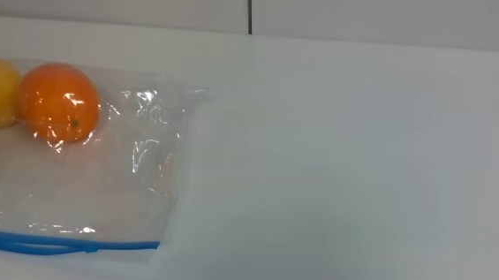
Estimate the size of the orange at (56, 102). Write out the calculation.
Actual span ≈ 7.5 cm
Edge pixels: (51, 63), (63, 142)
Apparent span = √((63 - 51)² + (142 - 63)²) = 80 px
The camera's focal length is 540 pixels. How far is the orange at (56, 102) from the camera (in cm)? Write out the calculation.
Depth = focal length × actual span / apparent span = 540 × 7.5 / 80 = 50.6 cm
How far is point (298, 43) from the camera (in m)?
0.684
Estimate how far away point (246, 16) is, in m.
0.661
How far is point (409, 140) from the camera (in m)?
0.568
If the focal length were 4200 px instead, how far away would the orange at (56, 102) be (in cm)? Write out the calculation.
Depth = focal length × actual span / apparent span = 4200 × 7.5 / 80 = 393.8 cm
